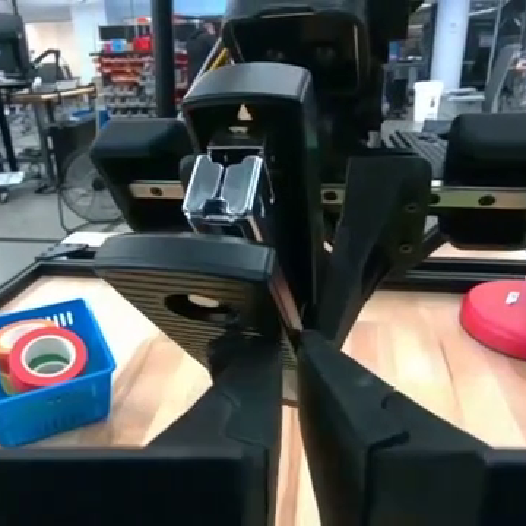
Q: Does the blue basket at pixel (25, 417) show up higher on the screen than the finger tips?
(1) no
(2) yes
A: (1) no
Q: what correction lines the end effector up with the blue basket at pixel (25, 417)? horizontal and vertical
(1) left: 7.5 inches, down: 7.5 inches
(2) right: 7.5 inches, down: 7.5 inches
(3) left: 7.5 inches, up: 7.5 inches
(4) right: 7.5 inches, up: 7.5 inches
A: (1) left: 7.5 inches, down: 7.5 inches
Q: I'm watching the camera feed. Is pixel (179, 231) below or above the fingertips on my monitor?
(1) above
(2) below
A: (1) above
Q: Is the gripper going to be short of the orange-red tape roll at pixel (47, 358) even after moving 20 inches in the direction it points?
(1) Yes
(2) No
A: (2) No
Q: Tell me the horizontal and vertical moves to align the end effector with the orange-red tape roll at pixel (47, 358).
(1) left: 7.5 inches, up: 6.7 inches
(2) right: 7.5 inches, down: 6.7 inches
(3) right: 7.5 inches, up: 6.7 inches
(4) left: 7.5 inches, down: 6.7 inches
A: (4) left: 7.5 inches, down: 6.7 inches
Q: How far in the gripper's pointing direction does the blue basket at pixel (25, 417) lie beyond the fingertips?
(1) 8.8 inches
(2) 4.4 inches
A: (1) 8.8 inches
